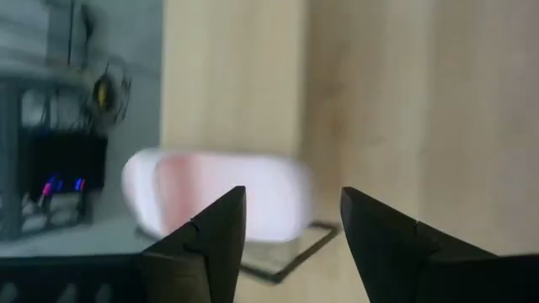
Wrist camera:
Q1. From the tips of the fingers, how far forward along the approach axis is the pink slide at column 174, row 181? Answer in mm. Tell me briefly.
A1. Around 148 mm forward.

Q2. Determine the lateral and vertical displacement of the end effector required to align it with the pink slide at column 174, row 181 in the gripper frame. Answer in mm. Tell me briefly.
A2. It's 107 mm to the left and 63 mm down.

